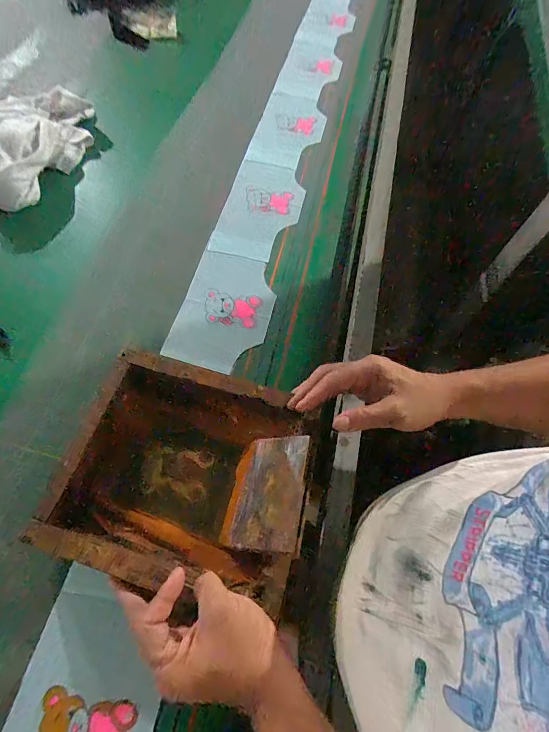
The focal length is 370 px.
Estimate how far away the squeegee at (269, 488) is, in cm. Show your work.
Edge pixels: (276, 437), (259, 553)
Actual size ~ 12.5 cm
Apparent size = sqrt((276 - 259)**2 + (553 - 437)**2) = 117 px
Depth = focal length * actual size / apparent size = 370 * 12.5 / 117 = 39.5 cm
